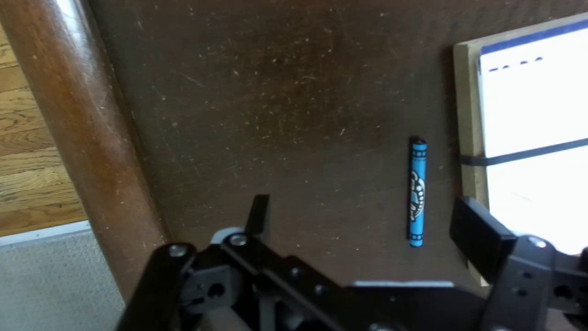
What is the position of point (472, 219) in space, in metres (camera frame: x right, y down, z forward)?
(0.073, 0.022, 0.141)

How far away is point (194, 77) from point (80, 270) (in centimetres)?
102.9

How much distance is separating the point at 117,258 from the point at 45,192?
3.010 feet

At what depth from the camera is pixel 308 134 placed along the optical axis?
0.21m

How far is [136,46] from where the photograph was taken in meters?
0.19

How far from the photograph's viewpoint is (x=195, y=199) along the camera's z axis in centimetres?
22.2

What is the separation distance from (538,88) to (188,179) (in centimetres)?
21.0

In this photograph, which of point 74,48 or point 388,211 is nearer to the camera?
point 74,48

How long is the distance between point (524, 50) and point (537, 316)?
15.2 centimetres

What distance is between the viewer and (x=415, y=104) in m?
0.21

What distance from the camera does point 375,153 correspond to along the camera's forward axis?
0.708 ft

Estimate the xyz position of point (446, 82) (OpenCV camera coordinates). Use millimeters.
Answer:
(90, -51, 203)

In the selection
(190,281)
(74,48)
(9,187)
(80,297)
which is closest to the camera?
(190,281)

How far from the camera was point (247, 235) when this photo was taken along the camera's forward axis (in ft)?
0.39

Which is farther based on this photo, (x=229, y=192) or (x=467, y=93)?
(x=229, y=192)

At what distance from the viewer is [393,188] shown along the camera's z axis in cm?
22.4

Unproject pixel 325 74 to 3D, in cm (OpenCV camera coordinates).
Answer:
(1.7, -5.5, 19.9)

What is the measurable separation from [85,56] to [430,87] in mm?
194

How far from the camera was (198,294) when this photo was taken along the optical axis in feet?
0.37

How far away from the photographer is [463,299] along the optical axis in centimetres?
9.0

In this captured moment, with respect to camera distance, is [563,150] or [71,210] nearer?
[563,150]

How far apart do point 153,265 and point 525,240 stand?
4.82 inches

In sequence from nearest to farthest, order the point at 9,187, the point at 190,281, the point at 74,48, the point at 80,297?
the point at 190,281, the point at 74,48, the point at 9,187, the point at 80,297
